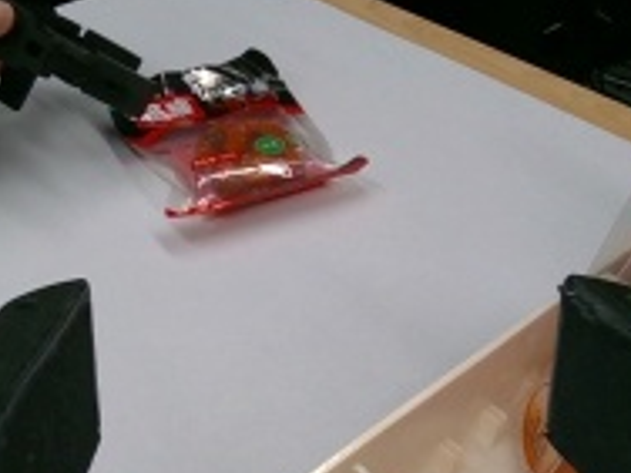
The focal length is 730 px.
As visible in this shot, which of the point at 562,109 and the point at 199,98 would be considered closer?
the point at 199,98

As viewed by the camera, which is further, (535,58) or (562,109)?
(535,58)

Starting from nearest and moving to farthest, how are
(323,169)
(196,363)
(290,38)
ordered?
(196,363) → (323,169) → (290,38)

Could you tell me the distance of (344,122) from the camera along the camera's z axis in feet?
1.555

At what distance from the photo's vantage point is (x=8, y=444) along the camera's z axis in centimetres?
6.6

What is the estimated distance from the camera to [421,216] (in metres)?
0.401

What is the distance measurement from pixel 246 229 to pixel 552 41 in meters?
1.575

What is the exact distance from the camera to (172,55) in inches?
21.19

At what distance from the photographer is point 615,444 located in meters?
0.086

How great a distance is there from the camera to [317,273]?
1.191ft

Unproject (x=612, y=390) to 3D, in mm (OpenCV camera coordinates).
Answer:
(34, 18, 86)

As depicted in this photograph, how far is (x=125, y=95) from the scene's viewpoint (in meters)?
0.410

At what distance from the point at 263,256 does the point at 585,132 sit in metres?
0.232

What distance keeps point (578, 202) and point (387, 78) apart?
0.168 meters

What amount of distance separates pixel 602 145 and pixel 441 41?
0.615 feet

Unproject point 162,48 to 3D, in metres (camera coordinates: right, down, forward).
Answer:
(-0.115, -0.141, 0.547)

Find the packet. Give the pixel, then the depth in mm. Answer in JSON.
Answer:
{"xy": [239, 129], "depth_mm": 424}

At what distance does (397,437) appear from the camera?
0.776 ft
